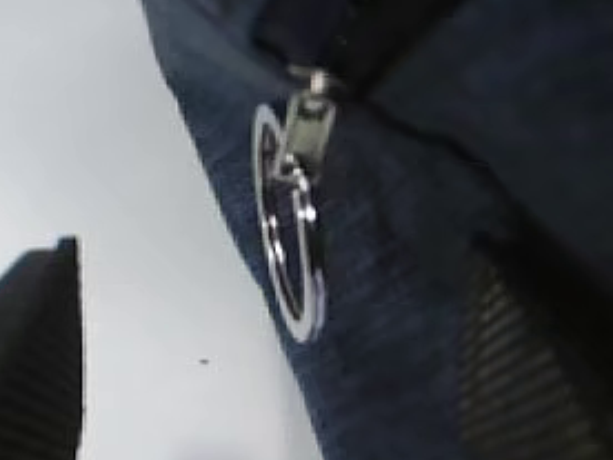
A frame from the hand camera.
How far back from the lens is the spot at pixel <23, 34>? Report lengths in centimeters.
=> 22.9 centimeters
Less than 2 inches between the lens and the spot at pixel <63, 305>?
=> No
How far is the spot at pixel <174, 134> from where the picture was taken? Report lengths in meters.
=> 0.223 meters
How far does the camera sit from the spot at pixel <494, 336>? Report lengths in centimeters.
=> 11.0 centimeters
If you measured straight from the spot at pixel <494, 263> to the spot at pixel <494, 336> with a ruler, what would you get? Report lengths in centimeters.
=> 0.7 centimeters
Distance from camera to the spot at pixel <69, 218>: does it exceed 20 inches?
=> No
